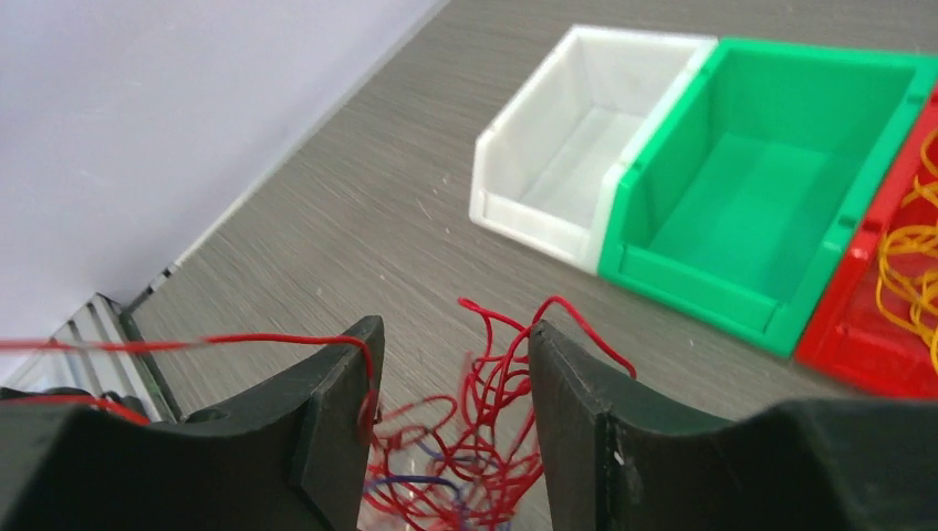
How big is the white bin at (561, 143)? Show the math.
Actual size: about 18.6 cm
Opposite edges: (518, 240), (628, 30)
Apparent size = sqrt((628 - 518)^2 + (240 - 30)^2) = 237 px
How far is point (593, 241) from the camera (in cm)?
32.2
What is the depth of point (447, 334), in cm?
38.4
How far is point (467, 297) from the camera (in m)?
0.395
